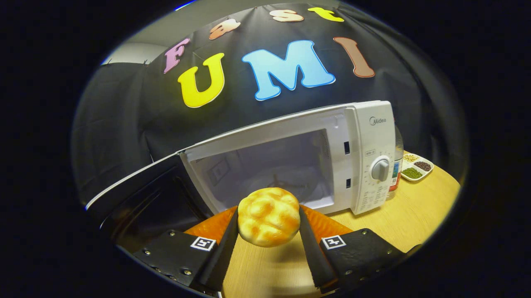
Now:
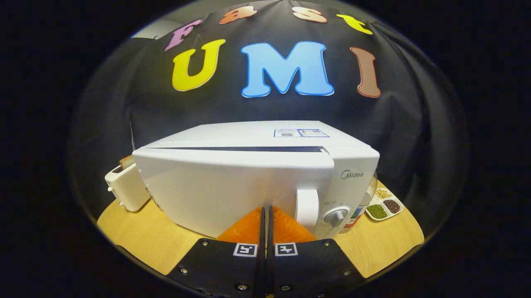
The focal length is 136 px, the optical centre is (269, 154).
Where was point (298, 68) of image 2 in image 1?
[298, 66]
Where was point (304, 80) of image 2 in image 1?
[307, 75]
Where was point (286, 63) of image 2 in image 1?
[286, 64]
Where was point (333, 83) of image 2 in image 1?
[332, 72]
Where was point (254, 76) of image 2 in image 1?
[262, 80]
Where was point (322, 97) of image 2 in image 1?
[327, 85]
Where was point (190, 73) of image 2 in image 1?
[200, 89]
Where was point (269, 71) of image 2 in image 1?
[274, 74]
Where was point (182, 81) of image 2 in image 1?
[194, 98]
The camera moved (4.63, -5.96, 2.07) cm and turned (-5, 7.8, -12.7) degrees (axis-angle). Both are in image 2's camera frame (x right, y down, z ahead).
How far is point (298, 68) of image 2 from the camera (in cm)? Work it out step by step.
In image 1: (298, 66)
Lens distortion: too large to triangulate
Estimated depth ~ 39.6 cm
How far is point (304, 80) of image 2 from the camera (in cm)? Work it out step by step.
In image 1: (307, 75)
Lens distortion: too large to triangulate
Estimated depth ~ 41.3 cm
